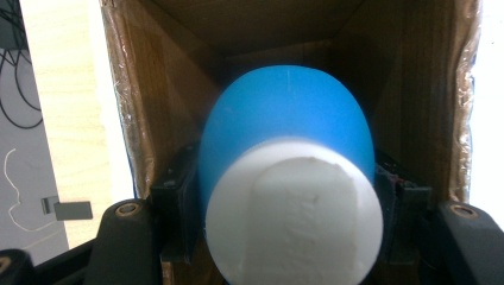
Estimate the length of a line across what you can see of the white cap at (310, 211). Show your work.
Real size: about 3.9 cm
Endpoints: (207, 211), (380, 211)
Apparent size = 380 - 207 = 173 px
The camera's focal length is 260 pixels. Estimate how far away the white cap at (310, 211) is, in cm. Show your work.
Depth = focal length * real size / apparent size = 260 * 3.9 / 173 = 5.9 cm
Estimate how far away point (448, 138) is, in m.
0.062
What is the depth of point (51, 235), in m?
1.167
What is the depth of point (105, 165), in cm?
28.6
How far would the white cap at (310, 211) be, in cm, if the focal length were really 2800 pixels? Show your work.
Depth = focal length * real size / apparent size = 2800 * 3.9 / 173 = 63.1 cm
